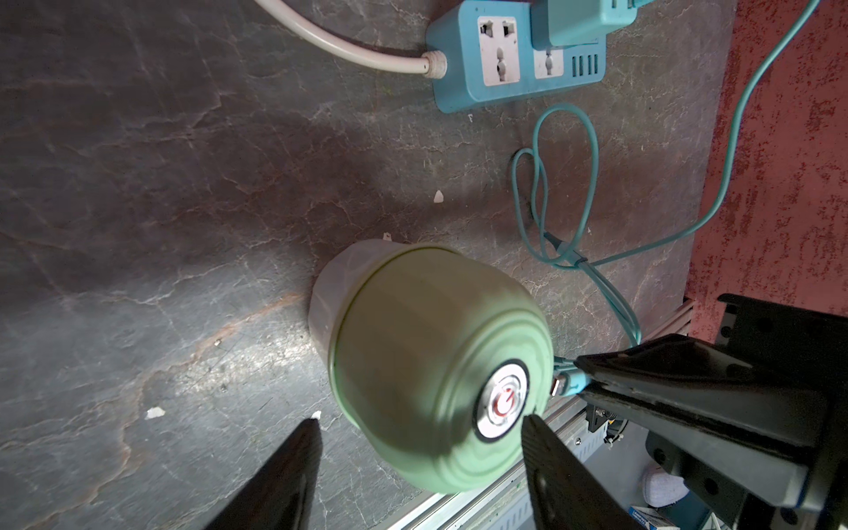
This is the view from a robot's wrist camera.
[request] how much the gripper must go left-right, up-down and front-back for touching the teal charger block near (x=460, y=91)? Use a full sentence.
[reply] The fingertips will meet the teal charger block near (x=460, y=91) after a gripper-frame move of 2.4cm right, 9.4cm up and 14.0cm forward.
